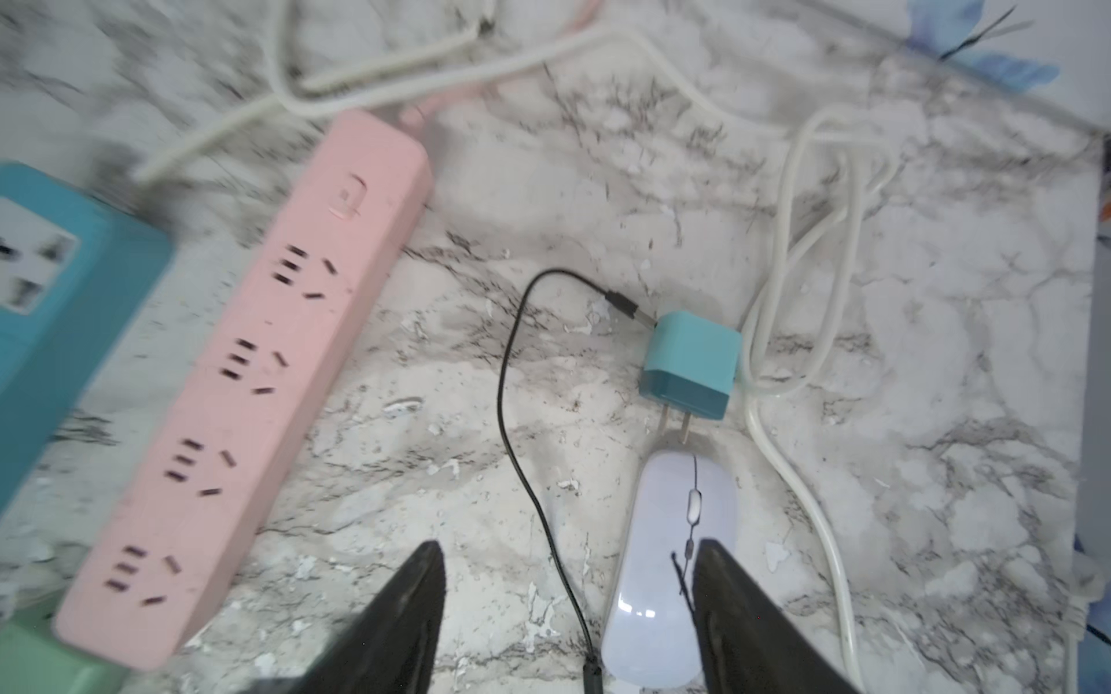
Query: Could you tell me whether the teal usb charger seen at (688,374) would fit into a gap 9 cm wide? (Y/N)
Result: Y
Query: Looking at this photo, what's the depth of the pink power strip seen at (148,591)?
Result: Its depth is about 15.2 cm.
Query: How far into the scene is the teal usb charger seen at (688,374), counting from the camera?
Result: Approximately 19.0 cm.
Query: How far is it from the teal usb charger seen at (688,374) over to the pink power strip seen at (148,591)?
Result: I get 24.0 cm.
